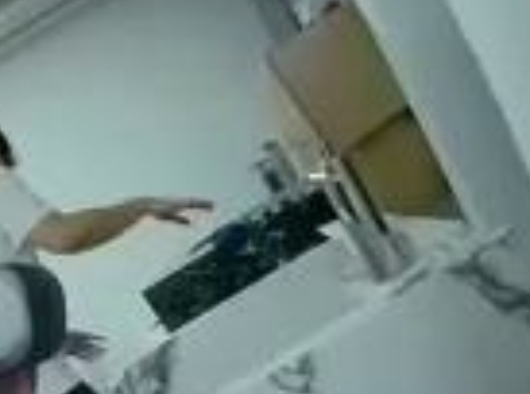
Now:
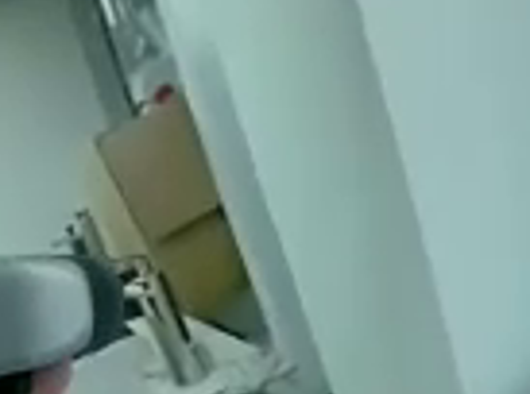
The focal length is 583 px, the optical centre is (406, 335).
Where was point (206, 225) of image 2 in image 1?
[396, 127]
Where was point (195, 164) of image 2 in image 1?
[375, 67]
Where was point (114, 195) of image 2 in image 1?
[295, 112]
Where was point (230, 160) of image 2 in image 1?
[420, 45]
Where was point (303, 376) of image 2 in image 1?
[525, 240]
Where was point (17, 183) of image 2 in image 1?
[202, 130]
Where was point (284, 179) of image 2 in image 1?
out of view
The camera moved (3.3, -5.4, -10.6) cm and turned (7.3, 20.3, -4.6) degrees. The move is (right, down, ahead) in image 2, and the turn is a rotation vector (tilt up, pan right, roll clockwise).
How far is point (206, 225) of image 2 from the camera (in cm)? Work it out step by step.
In image 1: (396, 127)
Lens distortion: too large to triangulate
Estimated depth ≈ 125.9 cm
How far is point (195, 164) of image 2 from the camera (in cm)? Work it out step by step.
In image 1: (375, 67)
Lens distortion: too large to triangulate
Estimated depth ≈ 121.7 cm
